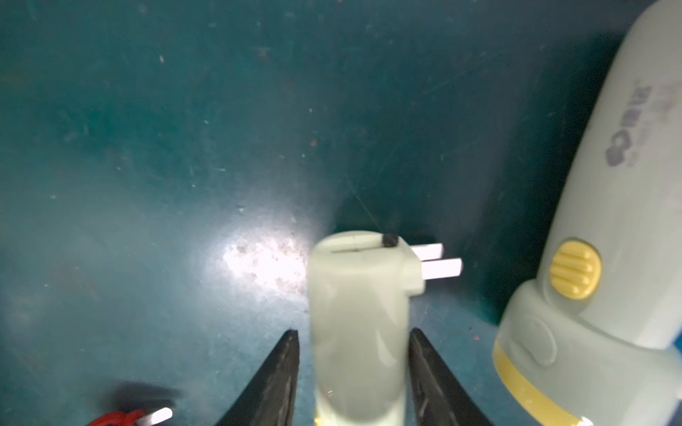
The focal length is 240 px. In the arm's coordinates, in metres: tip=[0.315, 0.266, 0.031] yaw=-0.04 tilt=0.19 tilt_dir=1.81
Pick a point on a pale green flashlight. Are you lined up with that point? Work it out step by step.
Pale green flashlight: at (354, 313)
Going straight down, the gripper lands at: (347, 345)
Offset right in the picture ~ 0.003 m
Offset up in the picture ~ 0.021 m
Picture right, in the arm's axes = (cos(yaw), sin(yaw)) = (cos(-0.04), sin(-0.04)) = (0.999, -0.040)
Picture up, in the arm's axes = (-sin(yaw), cos(yaw)) = (0.040, 0.999)
Move = offset right * picture right + offset up * picture up = 0.003 * (0.999, -0.040) + 0.021 * (0.040, 0.999) = (0.004, 0.021) m
Target = tip + move = (0.315, 0.266) + (0.004, 0.021) = (0.319, 0.287) m
Length of the move = sqrt(0.004**2 + 0.021**2) = 0.021 m
Lined up (within 0.02 m)? 0.021 >= 0.02, so no
